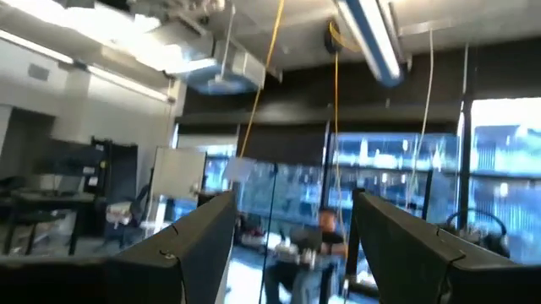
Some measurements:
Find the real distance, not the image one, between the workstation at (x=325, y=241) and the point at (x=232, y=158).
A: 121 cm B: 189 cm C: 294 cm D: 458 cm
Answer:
B
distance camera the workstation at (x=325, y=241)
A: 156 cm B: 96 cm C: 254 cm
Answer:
C
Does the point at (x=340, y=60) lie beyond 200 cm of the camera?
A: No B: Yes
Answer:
B
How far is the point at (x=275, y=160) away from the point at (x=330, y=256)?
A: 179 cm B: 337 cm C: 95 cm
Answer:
A
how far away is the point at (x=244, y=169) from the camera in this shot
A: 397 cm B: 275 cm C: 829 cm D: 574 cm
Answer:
A
